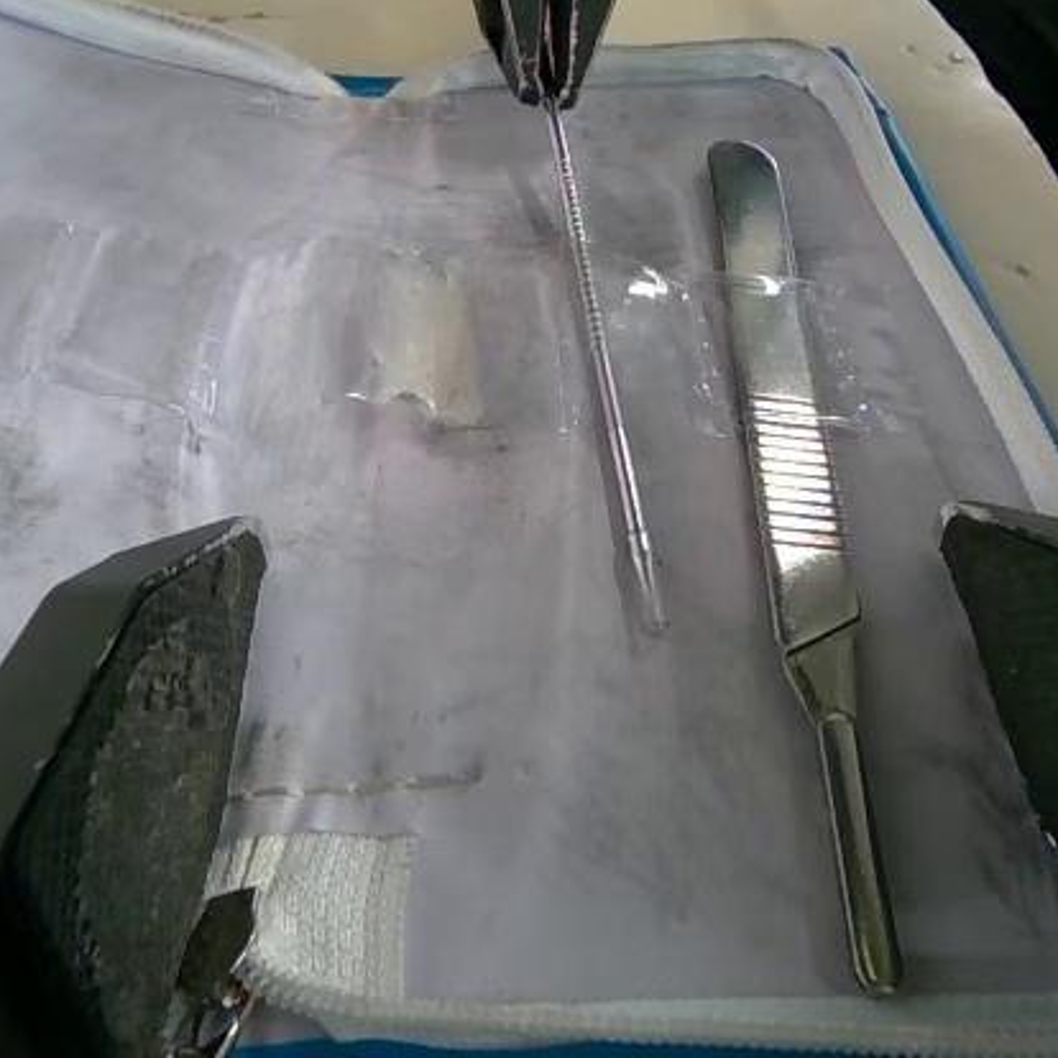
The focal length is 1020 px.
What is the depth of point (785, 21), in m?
0.21
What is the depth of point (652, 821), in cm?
8.5
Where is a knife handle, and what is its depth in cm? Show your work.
Position in the image: (870, 916)
Edge pixels: (831, 713), (882, 995)
Apparent size = √((882 − 831)² + (995 − 713)²) = 287 px
Actual size ≈ 2.3 cm
Distance from the camera = focal length × actual size / apparent size = 1020 × 2.3 / 287 = 8.2 cm
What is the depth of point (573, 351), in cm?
12.7
